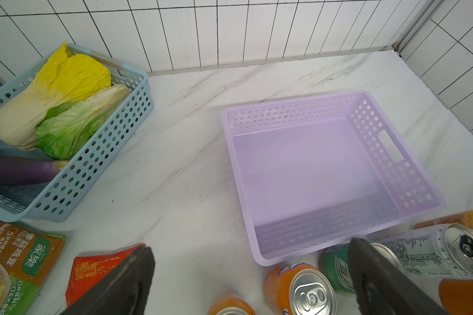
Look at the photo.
How far the fingers are from the light-blue basket at <49, 201>?
Answer: 33.9 centimeters from the fingertips.
Does aligning the hand with the lilac basket at <332, 180> involve moving right? Reply YES or NO.
Answer: YES
remaining TCP advance to the lilac basket at <332, 180>?
Answer: Something like 26.5 centimeters.
Forward gap along the approach axis between gripper tips and the silver-topped can at <444, 250>?
Answer: 8.6 centimeters.
